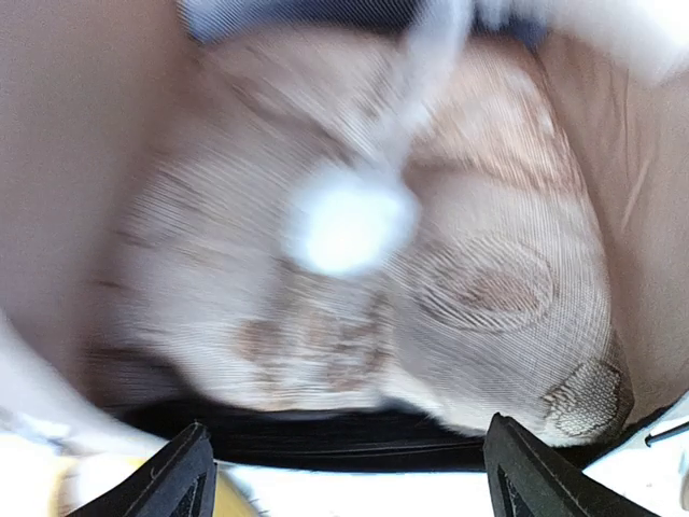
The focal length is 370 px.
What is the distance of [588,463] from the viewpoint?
0.153m

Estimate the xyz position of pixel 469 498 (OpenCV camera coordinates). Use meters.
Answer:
(0.095, 0.185, 0.229)

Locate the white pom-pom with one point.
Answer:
(349, 221)

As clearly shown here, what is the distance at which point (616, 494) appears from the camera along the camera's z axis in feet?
0.159

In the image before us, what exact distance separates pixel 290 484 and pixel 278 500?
0.018 m

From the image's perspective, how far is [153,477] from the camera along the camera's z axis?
64 mm

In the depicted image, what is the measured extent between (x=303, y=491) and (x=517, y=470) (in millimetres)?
217

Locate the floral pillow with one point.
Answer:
(484, 290)

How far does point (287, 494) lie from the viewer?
0.779 ft

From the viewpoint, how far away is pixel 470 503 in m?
0.228

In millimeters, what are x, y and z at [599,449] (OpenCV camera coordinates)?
(144, 110, 154)

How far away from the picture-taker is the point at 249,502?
0.769 ft

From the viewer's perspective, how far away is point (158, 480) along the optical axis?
6.5 centimetres

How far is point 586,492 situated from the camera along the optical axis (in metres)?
0.052
